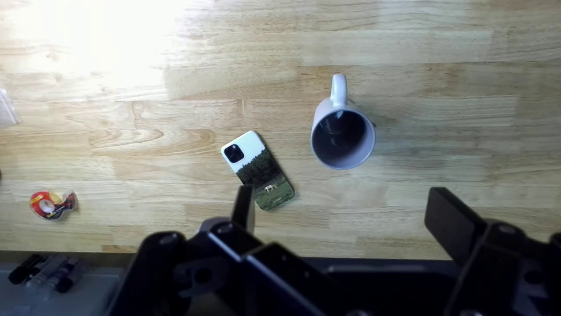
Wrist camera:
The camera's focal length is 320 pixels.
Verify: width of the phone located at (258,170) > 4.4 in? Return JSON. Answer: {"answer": false}
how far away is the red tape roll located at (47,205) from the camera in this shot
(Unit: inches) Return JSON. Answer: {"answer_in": 25.1}
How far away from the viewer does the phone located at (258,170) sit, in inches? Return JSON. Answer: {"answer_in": 22.8}
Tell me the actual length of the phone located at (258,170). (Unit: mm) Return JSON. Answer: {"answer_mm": 148}
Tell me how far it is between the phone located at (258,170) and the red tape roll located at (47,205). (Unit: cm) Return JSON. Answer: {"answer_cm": 43.3}
